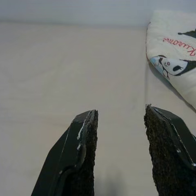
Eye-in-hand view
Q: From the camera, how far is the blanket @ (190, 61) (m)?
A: About 0.462m.
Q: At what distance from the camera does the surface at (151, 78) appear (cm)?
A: About 56.3cm.
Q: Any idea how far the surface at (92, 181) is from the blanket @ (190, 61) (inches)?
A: About 19.2in.
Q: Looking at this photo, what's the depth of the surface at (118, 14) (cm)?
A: About 83.5cm.
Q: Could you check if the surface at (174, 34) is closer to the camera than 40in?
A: Yes.
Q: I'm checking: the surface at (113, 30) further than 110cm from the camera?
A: No.
